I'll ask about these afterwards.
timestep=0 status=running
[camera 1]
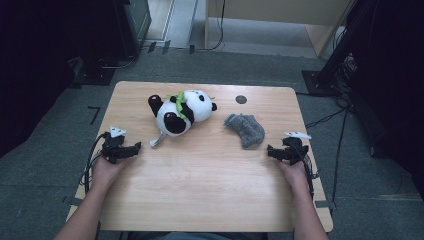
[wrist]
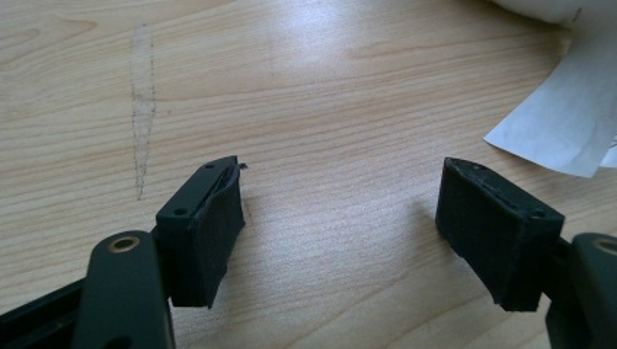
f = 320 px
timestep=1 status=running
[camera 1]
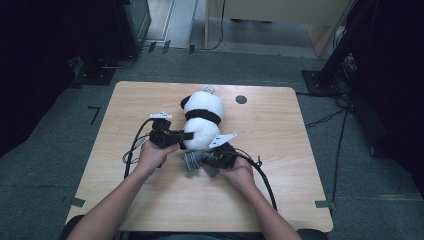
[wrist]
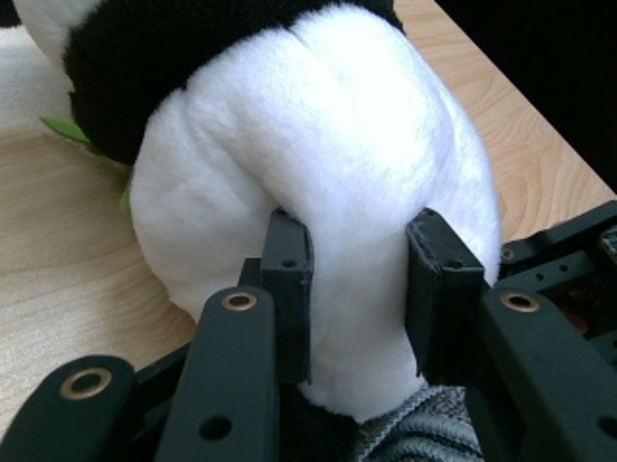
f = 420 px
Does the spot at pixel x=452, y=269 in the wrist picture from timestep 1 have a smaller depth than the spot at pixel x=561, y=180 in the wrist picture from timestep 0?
Yes
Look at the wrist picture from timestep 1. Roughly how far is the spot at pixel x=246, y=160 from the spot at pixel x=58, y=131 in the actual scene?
121 mm
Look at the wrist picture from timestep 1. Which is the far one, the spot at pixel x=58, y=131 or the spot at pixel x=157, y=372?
The spot at pixel x=58, y=131
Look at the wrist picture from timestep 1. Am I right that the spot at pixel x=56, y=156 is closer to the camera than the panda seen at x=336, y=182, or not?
No
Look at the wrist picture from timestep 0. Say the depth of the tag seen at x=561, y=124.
119 mm
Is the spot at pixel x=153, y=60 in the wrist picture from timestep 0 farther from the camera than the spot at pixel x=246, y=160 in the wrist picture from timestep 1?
Yes
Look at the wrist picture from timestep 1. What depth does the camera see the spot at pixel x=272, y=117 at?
102 mm
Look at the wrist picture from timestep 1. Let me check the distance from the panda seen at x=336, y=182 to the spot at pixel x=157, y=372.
51 mm
